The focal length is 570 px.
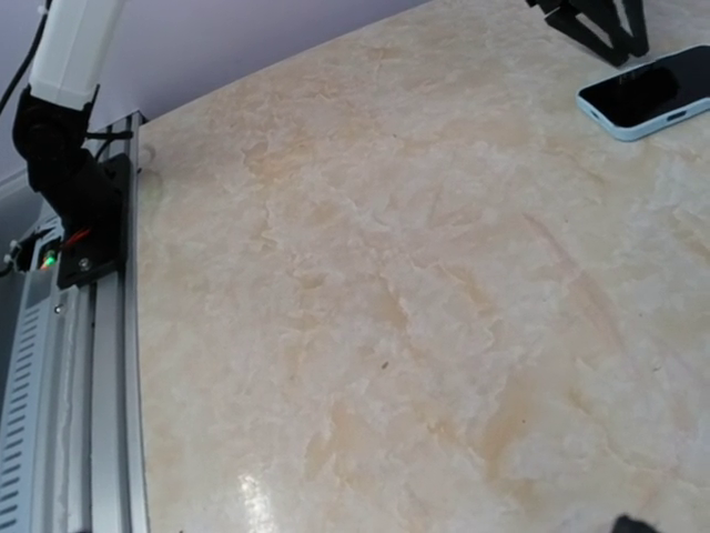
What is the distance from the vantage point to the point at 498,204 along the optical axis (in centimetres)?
39.9

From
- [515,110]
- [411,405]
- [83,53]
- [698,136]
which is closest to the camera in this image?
[411,405]

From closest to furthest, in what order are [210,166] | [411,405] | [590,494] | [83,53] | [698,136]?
[590,494] → [411,405] → [698,136] → [83,53] → [210,166]

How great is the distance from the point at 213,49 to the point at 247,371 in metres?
0.487

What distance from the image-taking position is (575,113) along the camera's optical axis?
1.458 feet

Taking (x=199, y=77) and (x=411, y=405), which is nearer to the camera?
(x=411, y=405)

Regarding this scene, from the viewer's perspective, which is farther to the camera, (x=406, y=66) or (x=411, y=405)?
(x=406, y=66)

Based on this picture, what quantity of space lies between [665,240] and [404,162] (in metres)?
0.215

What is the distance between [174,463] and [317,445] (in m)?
0.094

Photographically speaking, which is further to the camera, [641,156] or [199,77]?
[199,77]

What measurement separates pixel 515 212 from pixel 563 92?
6.23 inches

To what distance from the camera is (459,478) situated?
0.275 meters

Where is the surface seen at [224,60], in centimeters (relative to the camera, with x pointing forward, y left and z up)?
(70.2, 16.2, 26.8)

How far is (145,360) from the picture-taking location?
0.397 metres

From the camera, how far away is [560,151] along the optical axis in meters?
0.418

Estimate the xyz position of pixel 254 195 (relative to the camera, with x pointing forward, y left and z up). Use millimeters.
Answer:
(496, 84, 63)

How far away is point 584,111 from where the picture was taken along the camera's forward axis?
44.3 cm

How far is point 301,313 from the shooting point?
38.4 cm

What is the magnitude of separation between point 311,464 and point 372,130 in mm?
315

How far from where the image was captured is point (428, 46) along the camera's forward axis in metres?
0.597

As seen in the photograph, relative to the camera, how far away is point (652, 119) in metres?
0.395

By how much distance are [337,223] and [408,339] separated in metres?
0.129

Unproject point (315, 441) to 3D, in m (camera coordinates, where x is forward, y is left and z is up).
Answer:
(0.314, 0.019, -0.099)
